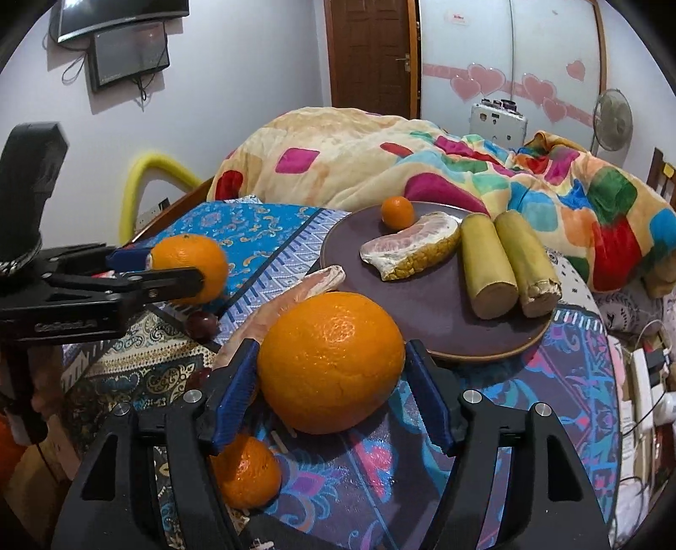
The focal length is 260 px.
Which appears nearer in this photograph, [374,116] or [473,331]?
[473,331]

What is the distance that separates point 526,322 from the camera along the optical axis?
0.140 meters

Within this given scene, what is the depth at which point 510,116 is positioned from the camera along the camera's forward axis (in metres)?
1.020

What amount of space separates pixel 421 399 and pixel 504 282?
0.325 ft

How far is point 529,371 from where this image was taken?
0.419 ft

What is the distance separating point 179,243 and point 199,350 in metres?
0.075

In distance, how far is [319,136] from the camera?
595mm

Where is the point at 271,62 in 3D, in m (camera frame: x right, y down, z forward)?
(-0.443, -1.650, 1.434)

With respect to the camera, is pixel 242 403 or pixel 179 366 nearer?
pixel 242 403

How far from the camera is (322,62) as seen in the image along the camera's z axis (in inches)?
77.64

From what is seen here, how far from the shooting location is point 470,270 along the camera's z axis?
0.165m

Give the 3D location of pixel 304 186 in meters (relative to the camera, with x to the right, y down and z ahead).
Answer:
(-0.050, -0.186, 0.491)

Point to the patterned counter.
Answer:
[571,381]

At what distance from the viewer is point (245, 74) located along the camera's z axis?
4.169 feet

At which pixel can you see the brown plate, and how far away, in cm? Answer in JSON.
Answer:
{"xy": [427, 313], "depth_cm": 16.8}

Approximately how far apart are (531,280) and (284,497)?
186 mm

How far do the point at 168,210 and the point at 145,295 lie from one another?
0.577 metres

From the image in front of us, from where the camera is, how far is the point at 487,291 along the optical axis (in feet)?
0.470

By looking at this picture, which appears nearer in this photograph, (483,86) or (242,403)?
(242,403)
